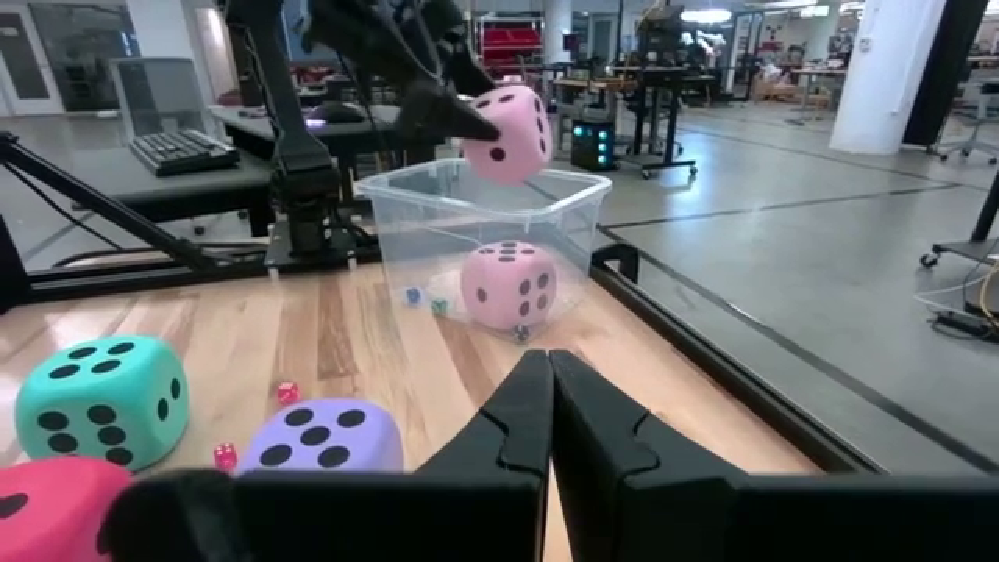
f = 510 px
(1) Planning a pinch grasp on the pink die at [508, 272]: how wide is it? Answer in inches.
Solution: 4.0 inches
